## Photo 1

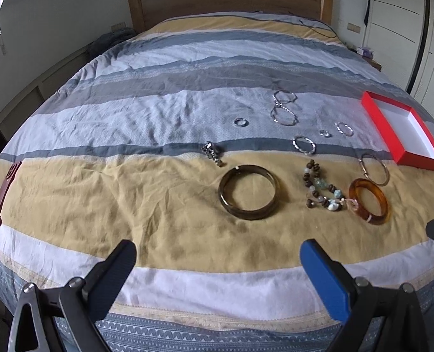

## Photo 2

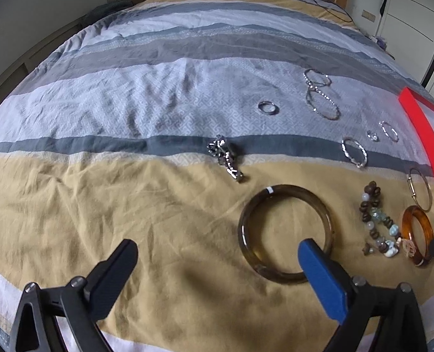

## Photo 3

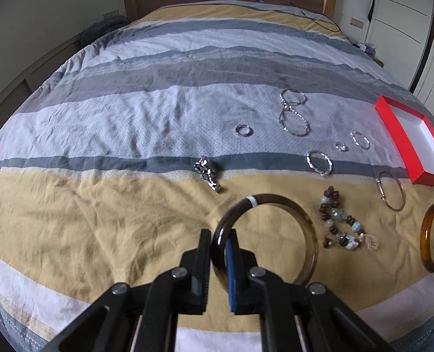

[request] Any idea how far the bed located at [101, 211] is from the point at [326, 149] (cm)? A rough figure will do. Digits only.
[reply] 31
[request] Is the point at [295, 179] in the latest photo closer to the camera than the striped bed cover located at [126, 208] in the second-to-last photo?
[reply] nope
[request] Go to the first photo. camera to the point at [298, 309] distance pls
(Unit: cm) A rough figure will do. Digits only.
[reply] 14
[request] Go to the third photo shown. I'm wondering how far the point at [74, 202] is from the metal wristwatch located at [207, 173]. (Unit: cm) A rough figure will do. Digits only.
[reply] 18
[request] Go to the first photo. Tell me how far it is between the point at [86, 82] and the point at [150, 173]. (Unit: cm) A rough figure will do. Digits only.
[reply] 66
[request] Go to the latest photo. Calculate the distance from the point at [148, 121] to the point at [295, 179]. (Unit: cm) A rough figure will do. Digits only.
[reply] 23
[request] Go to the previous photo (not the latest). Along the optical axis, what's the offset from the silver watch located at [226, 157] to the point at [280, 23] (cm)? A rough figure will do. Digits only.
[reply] 31
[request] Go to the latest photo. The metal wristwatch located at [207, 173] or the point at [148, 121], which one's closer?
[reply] metal wristwatch located at [207, 173]
